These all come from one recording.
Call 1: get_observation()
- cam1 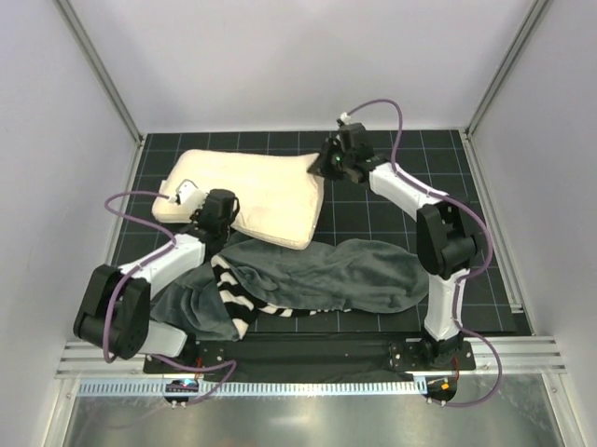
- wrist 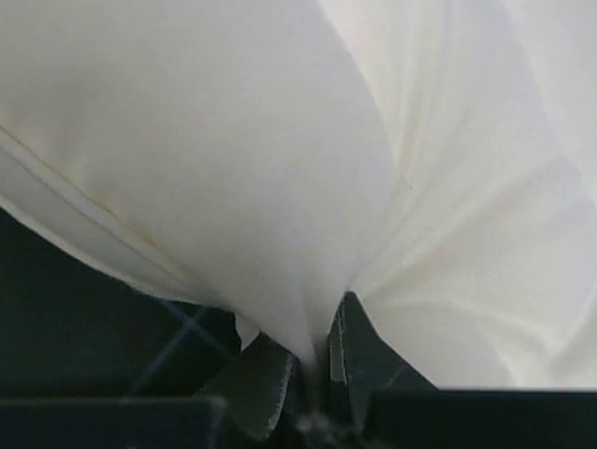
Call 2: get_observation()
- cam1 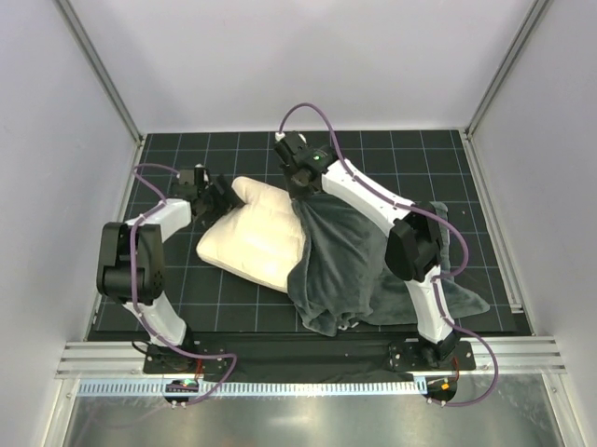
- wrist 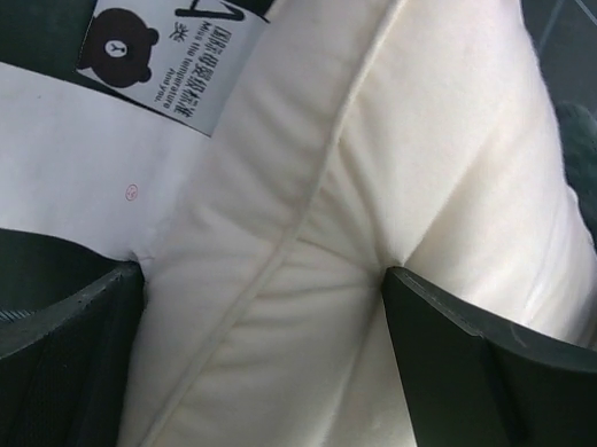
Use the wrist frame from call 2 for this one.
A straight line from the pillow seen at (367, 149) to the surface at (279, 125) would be 2.6 cm long.
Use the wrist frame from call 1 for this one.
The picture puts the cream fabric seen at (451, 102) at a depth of 21.2 cm.
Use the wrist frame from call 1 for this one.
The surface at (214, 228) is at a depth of 15.8 cm.
